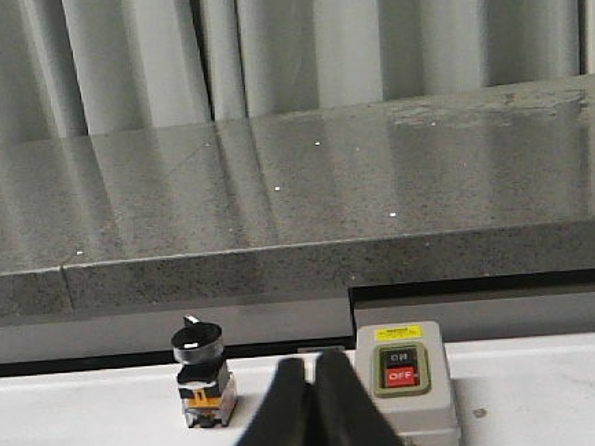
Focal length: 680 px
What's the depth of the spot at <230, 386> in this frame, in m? approximately 0.478 metres
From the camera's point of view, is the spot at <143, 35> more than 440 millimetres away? yes
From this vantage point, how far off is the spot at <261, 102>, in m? approximately 1.120 metres
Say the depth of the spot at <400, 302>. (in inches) approximately 20.7 inches
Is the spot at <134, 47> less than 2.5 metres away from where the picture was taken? yes
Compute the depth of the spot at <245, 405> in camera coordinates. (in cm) approximately 48.9 centimetres
